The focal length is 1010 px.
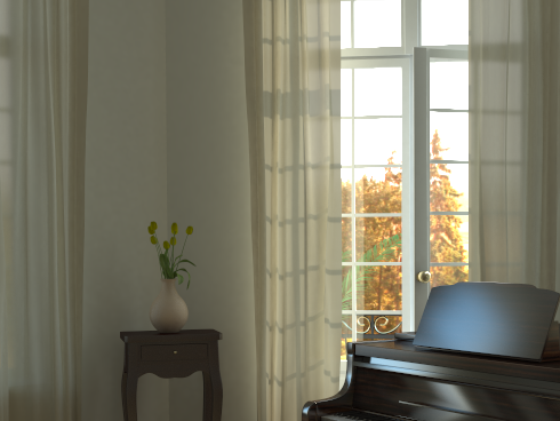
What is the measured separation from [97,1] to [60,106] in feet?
2.35

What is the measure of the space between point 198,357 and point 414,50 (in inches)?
81.3

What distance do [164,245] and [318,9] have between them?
60.8 inches

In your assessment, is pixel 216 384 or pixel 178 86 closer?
pixel 216 384

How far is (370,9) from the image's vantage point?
239 inches

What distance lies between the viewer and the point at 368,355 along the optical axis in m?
4.39

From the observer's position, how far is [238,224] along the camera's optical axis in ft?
19.2

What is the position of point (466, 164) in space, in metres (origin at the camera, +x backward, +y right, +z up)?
(-5.75, 1.07, 0.26)

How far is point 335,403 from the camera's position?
14.5 ft

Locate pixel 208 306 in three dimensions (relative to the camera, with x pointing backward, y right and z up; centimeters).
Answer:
(-588, -41, -55)

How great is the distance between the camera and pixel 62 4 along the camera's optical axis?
545 centimetres

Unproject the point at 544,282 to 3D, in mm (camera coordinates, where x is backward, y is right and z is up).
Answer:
(-5304, 1406, -378)

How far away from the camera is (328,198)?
18.4 ft

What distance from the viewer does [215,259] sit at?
19.3 feet

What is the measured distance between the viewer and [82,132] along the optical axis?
18.0 feet

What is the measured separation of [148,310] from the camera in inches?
231

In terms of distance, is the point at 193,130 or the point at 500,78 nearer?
the point at 500,78

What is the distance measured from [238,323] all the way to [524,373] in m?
2.49

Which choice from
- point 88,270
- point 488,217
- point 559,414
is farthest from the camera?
point 88,270

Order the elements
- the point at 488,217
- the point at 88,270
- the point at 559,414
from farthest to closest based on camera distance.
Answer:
the point at 88,270 > the point at 488,217 > the point at 559,414

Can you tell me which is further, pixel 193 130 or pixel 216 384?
pixel 193 130

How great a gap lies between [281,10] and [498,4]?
1.18m

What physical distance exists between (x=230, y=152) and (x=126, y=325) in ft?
3.77
